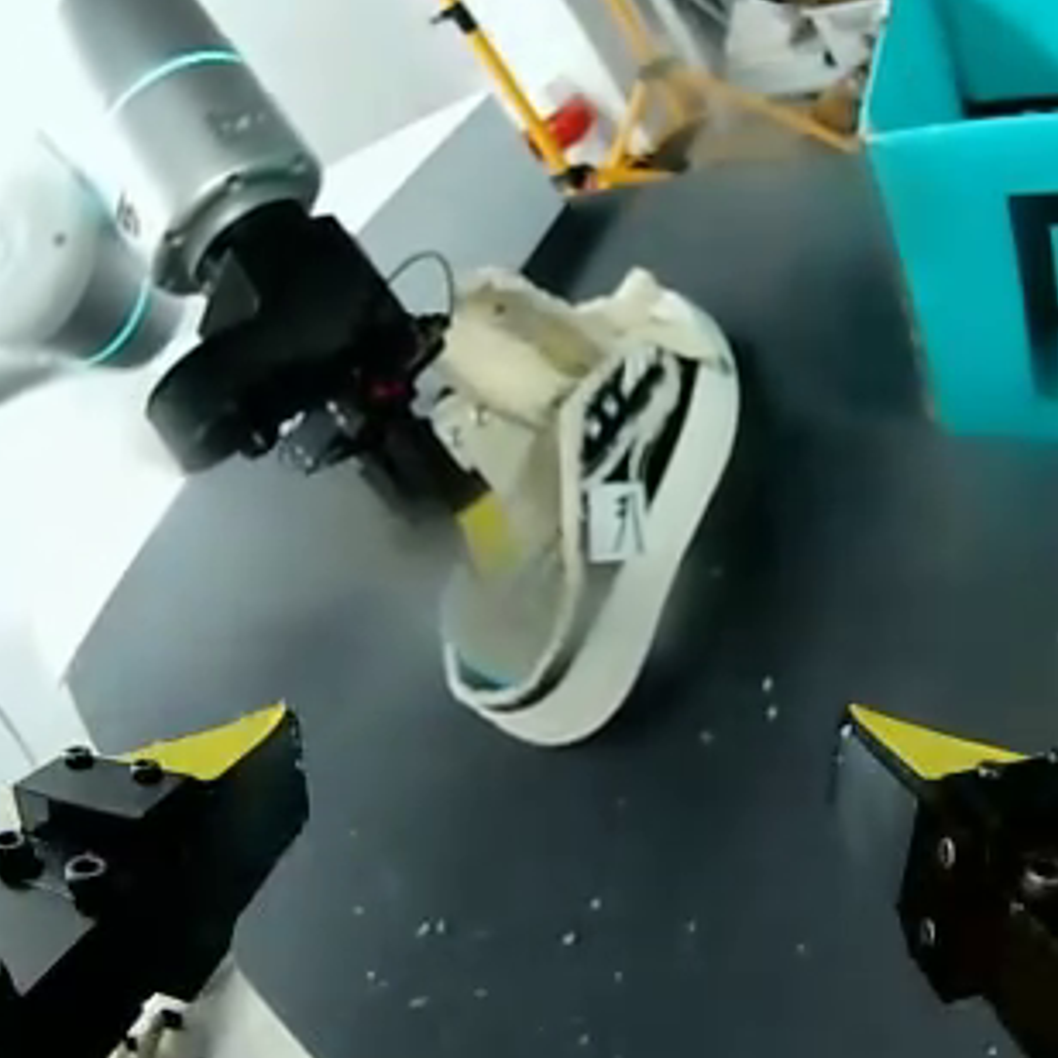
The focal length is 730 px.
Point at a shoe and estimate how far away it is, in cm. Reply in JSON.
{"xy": [589, 410], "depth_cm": 30.8}
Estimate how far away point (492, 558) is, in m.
0.304
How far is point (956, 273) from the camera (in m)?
0.236
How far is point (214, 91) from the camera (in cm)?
26.0
